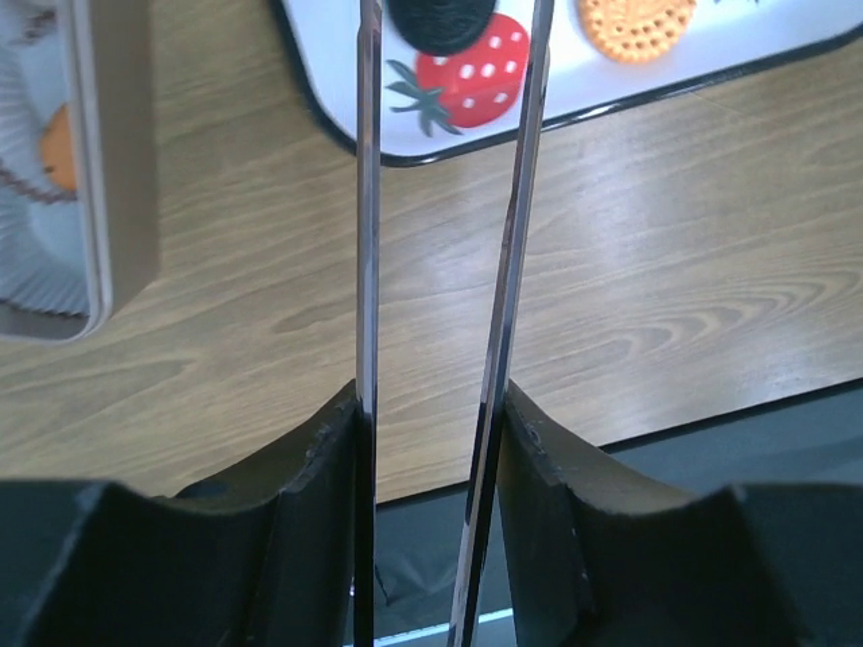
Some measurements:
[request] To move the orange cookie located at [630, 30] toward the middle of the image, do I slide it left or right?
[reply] Left
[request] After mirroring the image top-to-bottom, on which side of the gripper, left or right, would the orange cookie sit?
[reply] Right
